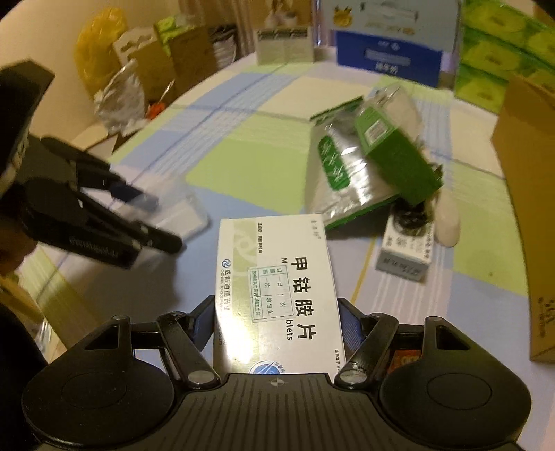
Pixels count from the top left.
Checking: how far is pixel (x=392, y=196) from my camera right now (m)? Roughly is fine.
approx. 0.18 m

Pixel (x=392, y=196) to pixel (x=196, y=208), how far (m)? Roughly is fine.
approx. 0.18 m

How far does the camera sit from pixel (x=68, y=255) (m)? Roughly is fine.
approx. 0.23 m

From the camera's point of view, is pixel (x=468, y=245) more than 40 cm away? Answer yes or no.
no

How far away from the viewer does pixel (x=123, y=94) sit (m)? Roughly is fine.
approx. 0.79 m

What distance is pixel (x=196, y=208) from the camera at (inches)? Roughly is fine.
approx. 10 in

